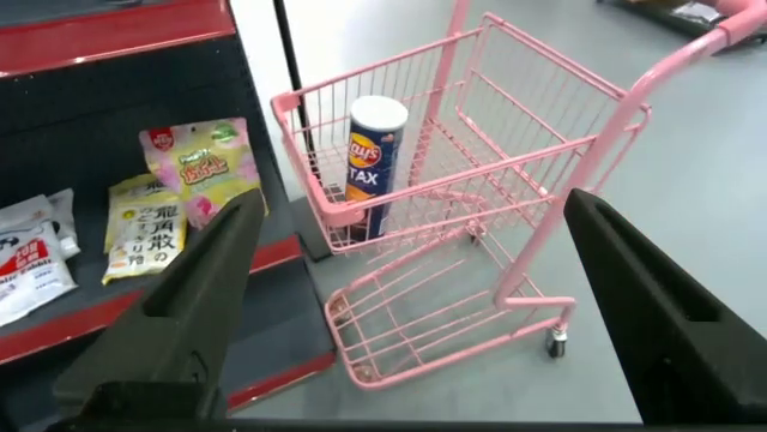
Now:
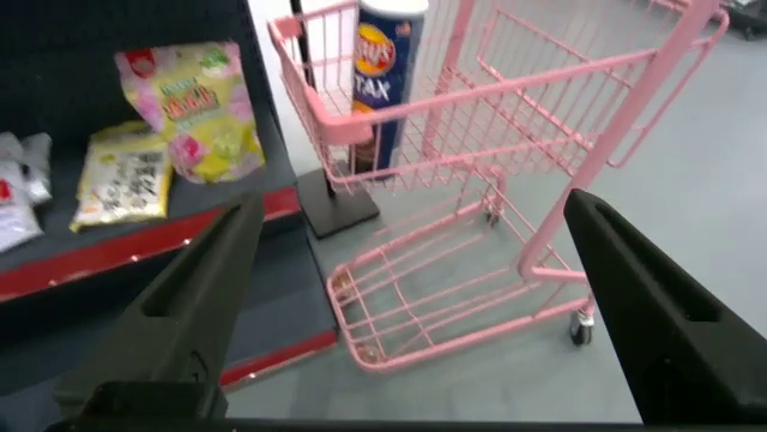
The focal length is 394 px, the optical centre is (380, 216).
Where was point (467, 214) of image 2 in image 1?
[452, 238]
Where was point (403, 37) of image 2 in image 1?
[387, 142]
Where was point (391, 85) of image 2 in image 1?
[378, 175]
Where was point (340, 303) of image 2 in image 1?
[337, 326]
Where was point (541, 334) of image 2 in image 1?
[519, 349]
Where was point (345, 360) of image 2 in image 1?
[343, 380]
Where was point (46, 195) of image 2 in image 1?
[75, 249]
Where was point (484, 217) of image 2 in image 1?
[469, 239]
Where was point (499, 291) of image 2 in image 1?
[482, 310]
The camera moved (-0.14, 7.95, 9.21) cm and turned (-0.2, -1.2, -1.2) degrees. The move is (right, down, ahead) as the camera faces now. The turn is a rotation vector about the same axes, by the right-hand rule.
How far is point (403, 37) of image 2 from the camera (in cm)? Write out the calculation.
Same point in image 1: (387, 142)
Lens distortion: small
With the camera's turn undone = (387, 142) rotated by (0.2, 1.2, 1.2) degrees = (397, 141)
Disparity in y = 141 - 37 = 104 px
Pixels from centre = 141 - 216 = -75 px
Depth = (focal length × move down - pixels from centre × move ahead) / disparity = (394 × 7.95 - (-75) × 9.21) / 104 = (3132.3 - (-690.75)) / 104 = 3823.05 / 104 = 36.8 cm
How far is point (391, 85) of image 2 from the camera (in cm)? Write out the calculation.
Same point in image 1: (378, 175)
Lens distortion: small
With the camera's turn undone = (378, 175) rotated by (0.2, 1.2, 1.2) degrees = (387, 174)
Disparity in y = 174 - 85 = 89 px
Pixels from centre = 174 - 216 = -42 px
Depth = (focal length × move down - pixels from centre × move ahead) / disparity = (394 × 7.95 - (-42) × 9.21) / 89 = (3132.3 - (-386.82)) / 89 = 3519.12 / 89 = 39.5 cm
